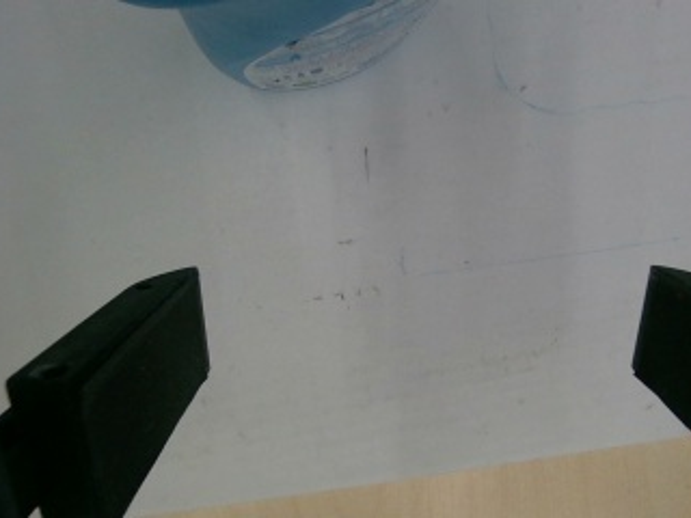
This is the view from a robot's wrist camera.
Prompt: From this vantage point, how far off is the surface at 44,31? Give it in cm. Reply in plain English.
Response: The estimated depth of the surface at 44,31 from the camera is 20.7 centimetres.

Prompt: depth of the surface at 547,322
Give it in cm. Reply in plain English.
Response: The estimated depth of the surface at 547,322 from the camera is 24.7 centimetres.

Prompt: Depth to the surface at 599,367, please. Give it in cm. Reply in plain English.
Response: Looking through the camera, the surface at 599,367 is about 25.4 centimetres away.

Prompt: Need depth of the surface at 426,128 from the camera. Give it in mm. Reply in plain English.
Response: In this image, the depth of the surface at 426,128 is roughly 220 millimetres.

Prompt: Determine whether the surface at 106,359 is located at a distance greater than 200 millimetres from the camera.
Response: no

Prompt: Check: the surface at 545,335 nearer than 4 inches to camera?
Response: no

